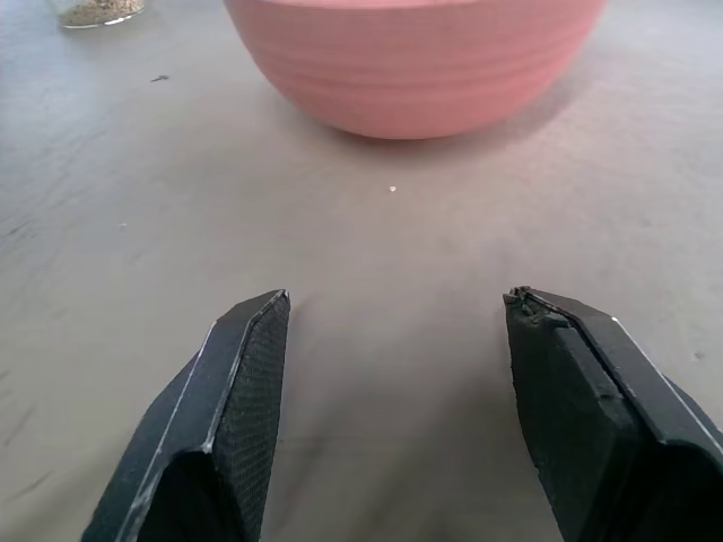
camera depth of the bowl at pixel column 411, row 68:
12 centimetres
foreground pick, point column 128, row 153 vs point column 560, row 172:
point column 560, row 172
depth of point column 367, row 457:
9 centimetres
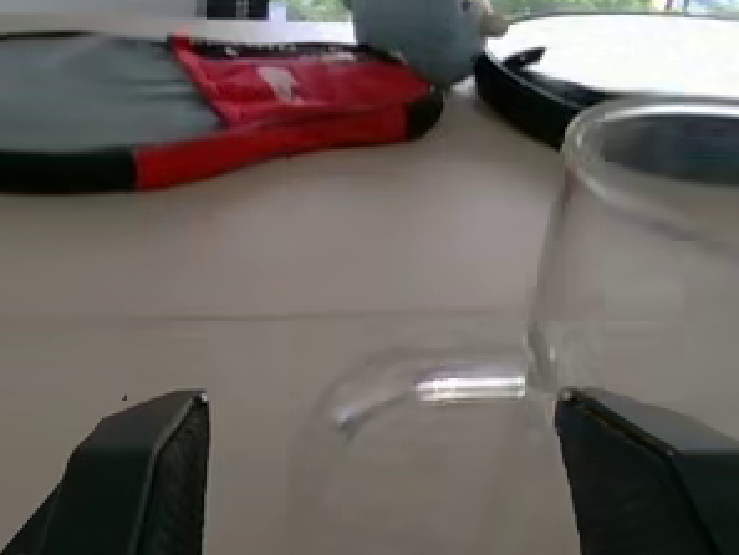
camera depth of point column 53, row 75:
48 centimetres
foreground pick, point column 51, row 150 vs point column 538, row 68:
point column 51, row 150
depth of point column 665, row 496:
8 centimetres
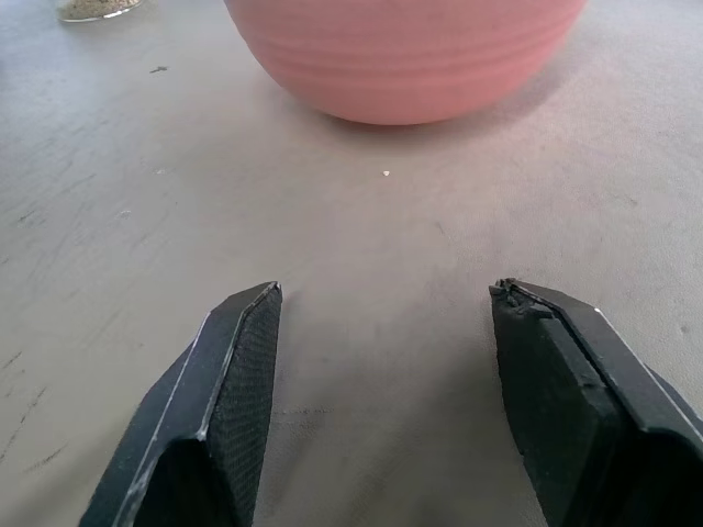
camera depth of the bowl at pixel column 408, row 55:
12 centimetres
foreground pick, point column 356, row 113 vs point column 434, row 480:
point column 434, row 480
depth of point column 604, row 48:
18 centimetres
